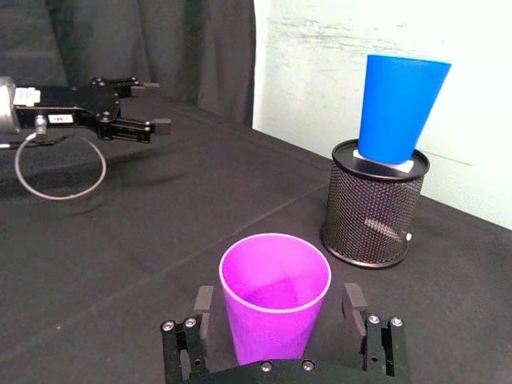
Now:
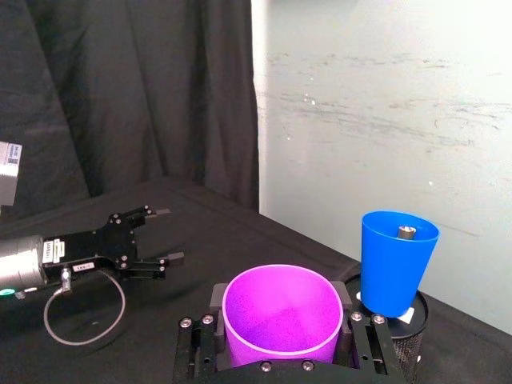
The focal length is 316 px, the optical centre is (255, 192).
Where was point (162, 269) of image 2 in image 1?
[147, 129]
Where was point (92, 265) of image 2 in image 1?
[70, 118]
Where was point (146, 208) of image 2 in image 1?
[133, 79]
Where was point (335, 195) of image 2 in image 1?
[330, 129]
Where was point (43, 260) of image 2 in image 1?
[15, 101]
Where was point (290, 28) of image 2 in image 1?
out of view
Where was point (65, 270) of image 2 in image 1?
[39, 116]
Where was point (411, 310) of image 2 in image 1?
[410, 162]
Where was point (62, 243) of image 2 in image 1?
[38, 92]
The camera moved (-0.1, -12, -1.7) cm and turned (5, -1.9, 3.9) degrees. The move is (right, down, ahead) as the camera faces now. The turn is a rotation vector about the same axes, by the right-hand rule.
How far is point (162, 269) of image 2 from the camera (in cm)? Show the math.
In image 1: (147, 129)
Lens distortion: small
Corrected for the turn = (147, 129) rotated by (-5, 1.9, -3.9) degrees = (157, 165)
Disparity in y = 165 − 269 = -104 px
Pixels from centre = 165 − 192 = -27 px
Depth = (focal length × move down − pixels from centre × move ahead) ÷ disparity = (316 × (-12) − (-27) × (-1.7)) ÷ (-104) = (-3792 − 45.9) ÷ (-104) = -3837.9 ÷ (-104) = 36.9 cm
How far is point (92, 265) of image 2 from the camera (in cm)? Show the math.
In image 1: (70, 118)
Lens distortion: small
Corrected for the turn = (70, 118) rotated by (-5, 1.9, -3.9) degrees = (83, 160)
Disparity in y = 160 − 265 = -105 px
Pixels from centre = 160 − 192 = -32 px
Depth = (focal length × move down − pixels from centre × move ahead) ÷ disparity = (316 × (-12) − (-32) × (-1.7)) ÷ (-105) = (-3792 − 54.4) ÷ (-105) = -3846.4 ÷ (-105) = 36.6 cm
